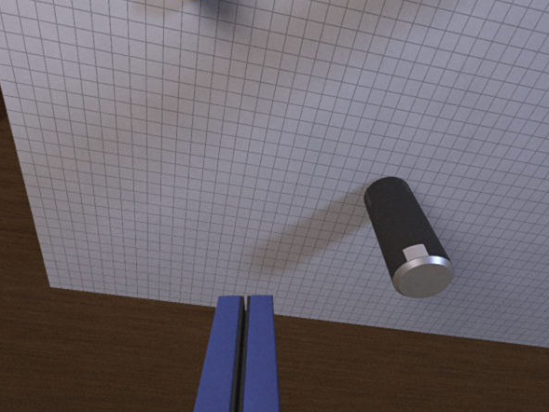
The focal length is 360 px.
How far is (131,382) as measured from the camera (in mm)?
2211

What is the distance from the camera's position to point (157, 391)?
2.27m

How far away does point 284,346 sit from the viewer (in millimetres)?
1987

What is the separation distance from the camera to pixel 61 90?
34.7cm

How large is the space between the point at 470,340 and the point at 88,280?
2065 millimetres

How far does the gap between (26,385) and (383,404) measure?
2.26m

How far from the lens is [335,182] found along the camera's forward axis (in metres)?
0.41

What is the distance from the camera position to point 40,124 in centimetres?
36.7

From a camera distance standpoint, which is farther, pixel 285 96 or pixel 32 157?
pixel 32 157

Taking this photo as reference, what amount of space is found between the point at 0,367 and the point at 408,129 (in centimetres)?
265.5

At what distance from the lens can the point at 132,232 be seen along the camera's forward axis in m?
0.46

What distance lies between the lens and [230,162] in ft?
1.30

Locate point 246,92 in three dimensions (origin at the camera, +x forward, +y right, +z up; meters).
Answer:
(0.349, -0.027, 0.110)

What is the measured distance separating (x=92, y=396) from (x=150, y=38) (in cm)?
263.5

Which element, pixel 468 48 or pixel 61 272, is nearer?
pixel 468 48

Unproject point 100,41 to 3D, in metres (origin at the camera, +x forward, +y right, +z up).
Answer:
(0.320, -0.156, 0.148)

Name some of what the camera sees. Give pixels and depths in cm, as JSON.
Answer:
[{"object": "can", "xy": [406, 240], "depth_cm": 32.2}]
